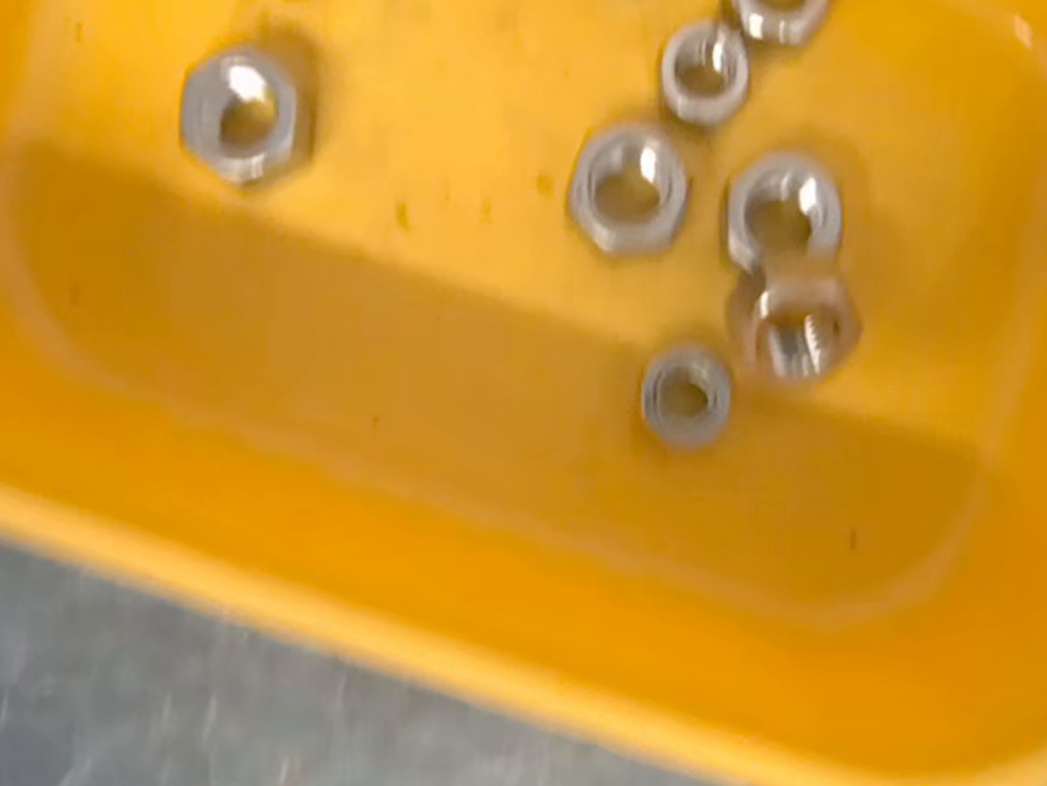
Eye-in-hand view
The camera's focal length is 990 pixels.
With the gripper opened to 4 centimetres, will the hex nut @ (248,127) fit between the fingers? Yes.
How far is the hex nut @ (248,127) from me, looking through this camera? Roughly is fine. Depth: 8 inches.
